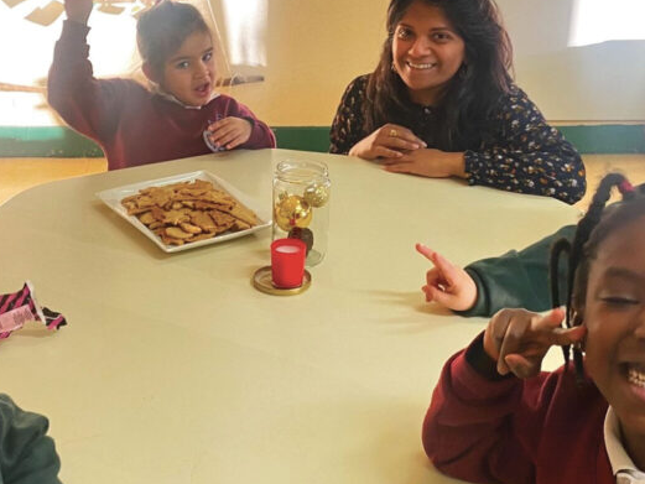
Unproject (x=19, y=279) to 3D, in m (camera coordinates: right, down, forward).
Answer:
(-0.49, 0.06, 1.44)

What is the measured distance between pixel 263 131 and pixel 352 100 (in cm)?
25

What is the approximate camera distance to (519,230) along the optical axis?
5.52ft

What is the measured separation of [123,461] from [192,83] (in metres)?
1.22

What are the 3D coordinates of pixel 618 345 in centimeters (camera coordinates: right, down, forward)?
(28, 10, 85)

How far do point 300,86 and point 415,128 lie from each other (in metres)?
1.80

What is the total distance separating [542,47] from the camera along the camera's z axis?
12.6 feet

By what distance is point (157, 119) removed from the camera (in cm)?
215

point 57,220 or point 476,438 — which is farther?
point 57,220

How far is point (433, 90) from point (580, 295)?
119cm

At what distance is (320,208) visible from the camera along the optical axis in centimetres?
158

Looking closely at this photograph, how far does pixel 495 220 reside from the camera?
1724 mm

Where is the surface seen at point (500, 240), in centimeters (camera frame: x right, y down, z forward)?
(32, 0, 164)

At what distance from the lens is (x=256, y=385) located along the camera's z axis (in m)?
1.18

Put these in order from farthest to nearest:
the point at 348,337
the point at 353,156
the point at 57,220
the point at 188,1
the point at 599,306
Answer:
the point at 188,1, the point at 353,156, the point at 57,220, the point at 348,337, the point at 599,306

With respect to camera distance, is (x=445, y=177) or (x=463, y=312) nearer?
(x=463, y=312)

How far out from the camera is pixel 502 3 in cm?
375

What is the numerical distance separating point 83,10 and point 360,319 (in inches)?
43.0

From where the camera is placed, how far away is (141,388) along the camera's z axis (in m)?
1.17

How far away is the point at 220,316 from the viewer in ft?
4.43

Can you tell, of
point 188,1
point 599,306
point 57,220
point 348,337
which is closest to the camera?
point 599,306

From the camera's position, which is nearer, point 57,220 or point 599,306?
point 599,306

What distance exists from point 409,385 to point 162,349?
0.35m
